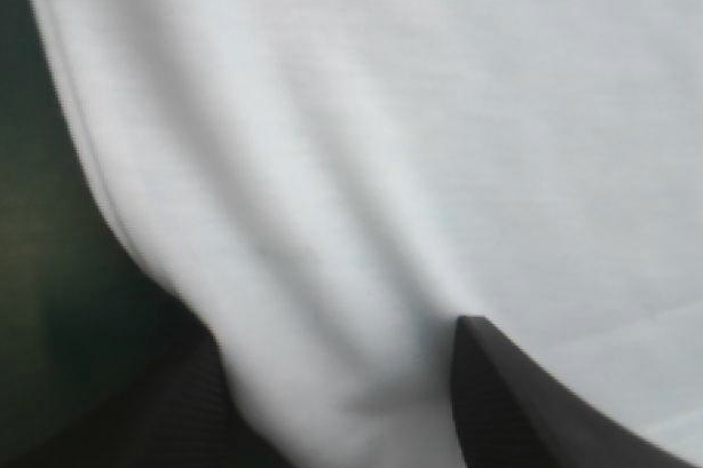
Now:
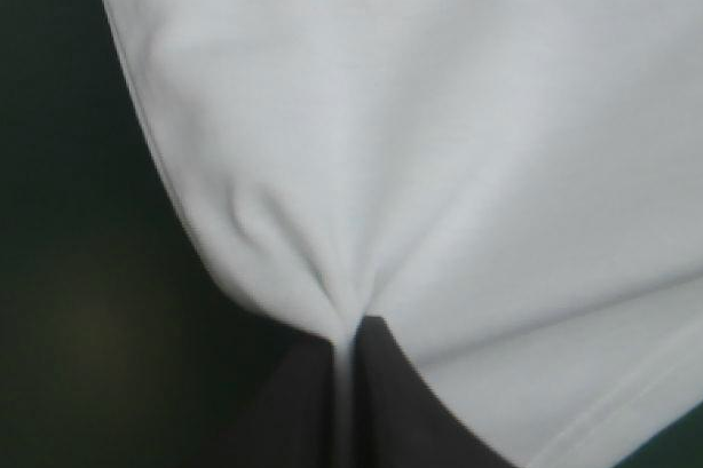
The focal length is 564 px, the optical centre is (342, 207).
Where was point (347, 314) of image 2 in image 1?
moved
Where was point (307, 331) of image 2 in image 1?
on the gripper
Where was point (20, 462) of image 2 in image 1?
out of view
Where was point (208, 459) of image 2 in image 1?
on the gripper
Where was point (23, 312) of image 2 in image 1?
out of view
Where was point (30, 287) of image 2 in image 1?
out of view
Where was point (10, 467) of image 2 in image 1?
out of view
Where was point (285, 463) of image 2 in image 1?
on the gripper
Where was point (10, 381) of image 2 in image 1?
out of view
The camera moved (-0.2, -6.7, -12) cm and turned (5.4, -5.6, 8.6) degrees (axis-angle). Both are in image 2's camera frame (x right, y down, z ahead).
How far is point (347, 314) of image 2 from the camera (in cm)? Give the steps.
Same point in image 1: it moved, so can't triangulate
Estimated depth ≈ 11.7 cm
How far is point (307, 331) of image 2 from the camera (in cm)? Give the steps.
Same point in image 1: it moves with the camera, so can't triangulate
Estimated depth ≈ 10.8 cm
